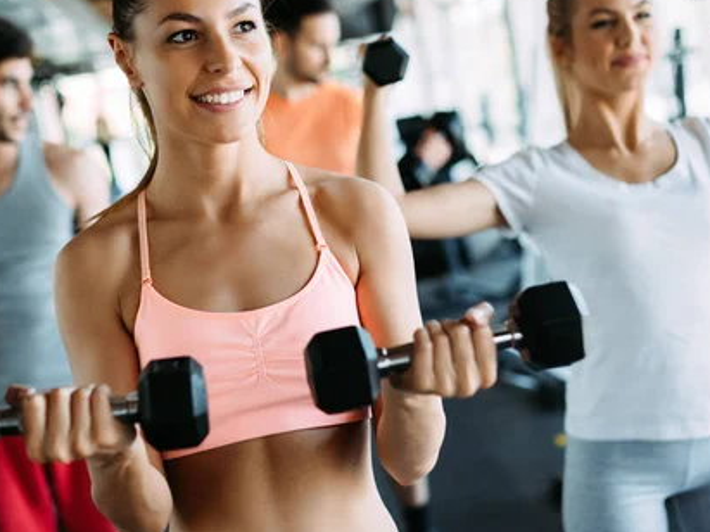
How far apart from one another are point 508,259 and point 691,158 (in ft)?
19.6

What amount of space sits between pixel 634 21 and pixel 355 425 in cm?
83

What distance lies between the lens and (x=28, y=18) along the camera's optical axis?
7.17 meters

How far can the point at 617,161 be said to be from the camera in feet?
5.08

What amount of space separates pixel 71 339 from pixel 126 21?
0.38 m

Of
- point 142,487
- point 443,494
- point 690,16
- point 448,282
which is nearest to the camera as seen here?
point 142,487

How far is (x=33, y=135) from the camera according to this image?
2.13 meters

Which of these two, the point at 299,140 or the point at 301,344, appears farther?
the point at 299,140

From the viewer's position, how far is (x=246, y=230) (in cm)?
113

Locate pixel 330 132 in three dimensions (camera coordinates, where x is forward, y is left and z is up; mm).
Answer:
(2616, 67, 367)

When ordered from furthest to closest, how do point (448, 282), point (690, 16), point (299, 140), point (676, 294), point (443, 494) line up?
point (448, 282), point (690, 16), point (443, 494), point (299, 140), point (676, 294)

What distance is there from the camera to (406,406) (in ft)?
3.51

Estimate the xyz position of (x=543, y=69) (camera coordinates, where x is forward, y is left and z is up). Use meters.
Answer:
(6.67, -1.30, 1.36)

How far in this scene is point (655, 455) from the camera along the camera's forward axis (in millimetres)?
1429

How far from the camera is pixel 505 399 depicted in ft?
14.8

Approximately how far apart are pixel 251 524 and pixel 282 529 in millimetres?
36

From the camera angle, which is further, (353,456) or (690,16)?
(690,16)

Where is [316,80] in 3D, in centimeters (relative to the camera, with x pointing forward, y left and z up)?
(273, 11, 53)

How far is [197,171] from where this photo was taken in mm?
1132

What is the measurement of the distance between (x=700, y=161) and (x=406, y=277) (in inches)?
24.9

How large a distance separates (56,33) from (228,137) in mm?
8886

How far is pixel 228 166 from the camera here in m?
1.14

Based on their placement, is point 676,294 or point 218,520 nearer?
point 218,520
